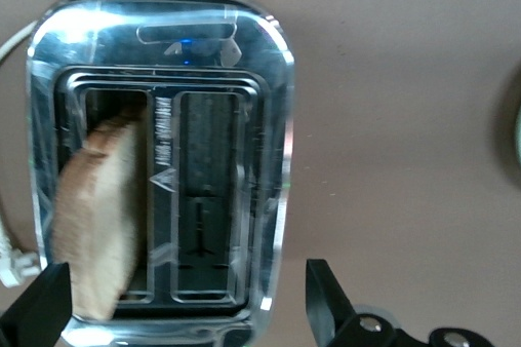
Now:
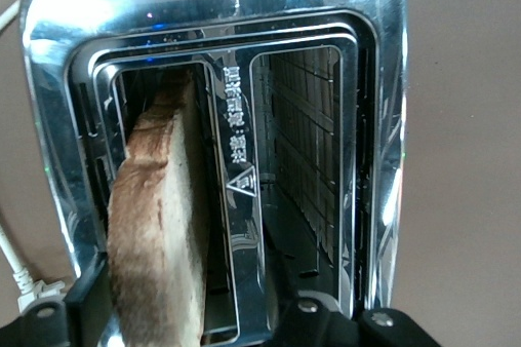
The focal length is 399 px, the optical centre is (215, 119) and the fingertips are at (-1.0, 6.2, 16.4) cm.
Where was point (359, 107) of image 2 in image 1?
[255, 140]
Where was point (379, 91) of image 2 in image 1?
[268, 130]
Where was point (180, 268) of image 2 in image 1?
[107, 230]
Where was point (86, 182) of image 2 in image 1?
[55, 161]
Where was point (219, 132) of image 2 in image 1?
[153, 142]
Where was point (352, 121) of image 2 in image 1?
[249, 149]
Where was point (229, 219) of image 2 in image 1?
[151, 205]
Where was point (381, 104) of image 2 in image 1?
[269, 139]
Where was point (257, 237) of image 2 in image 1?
[173, 224]
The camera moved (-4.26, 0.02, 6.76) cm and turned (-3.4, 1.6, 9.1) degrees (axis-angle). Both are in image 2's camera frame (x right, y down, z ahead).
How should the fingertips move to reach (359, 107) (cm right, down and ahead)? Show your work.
Match in image 1: (255, 140)
Lens distortion: small
Corrected for the turn = (255, 140) rotated by (3.4, -1.6, -9.1) degrees = (245, 111)
Disparity in x = 245 - 359 = -114 px
Pixels from centre = 245 - 215 = 30 px
Depth = (focal length * move right - pixels from centre * move ahead) / disparity = (399 * (-4.26) - 30 * 6.76) / (-114) = (-1699.74 - 202.8) / (-114) = -1902.54 / (-114) = 16.7 cm
Right of the camera = (x - centre x) * depth / focal length = (359 - 215) * 16.7 / 399 = 6.0 cm
Down from the camera = (y - centre y) * depth / focal length = (107 - 119) * 16.7 / 399 = -0.5 cm
From the fingertips = (right, down, depth) - fingertips = (6.0, -0.5, 16.7) - (-1.0, 6.2, 16.4) = (7.0, -6.7, 0.3) cm
Between the fingers? no
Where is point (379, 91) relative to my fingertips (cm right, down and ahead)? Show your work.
Match in image 1: (268, 130)
Lens distortion: small
Corrected for the turn = (268, 130) rotated by (3.4, -1.6, -9.1) degrees = (256, 99)
Disparity in x = 256 - 379 = -123 px
Pixels from centre = 256 - 215 = 41 px
Depth = (focal length * move right - pixels from centre * move ahead) / disparity = (399 * (-4.26) - 41 * 6.76) / (-123) = (-1699.74 - 277.16) / (-123) = -1976.9 / (-123) = 16.1 cm
Right of the camera = (x - centre x) * depth / focal length = (379 - 215) * 16.1 / 399 = 6.6 cm
Down from the camera = (y - centre y) * depth / focal length = (91 - 119) * 16.1 / 399 = -1.1 cm
From the fingertips = (right, down, depth) - fingertips = (6.6, -1.1, 16.1) - (-1.0, 6.2, 16.4) = (7.6, -7.3, -0.3) cm
Between the fingers? no
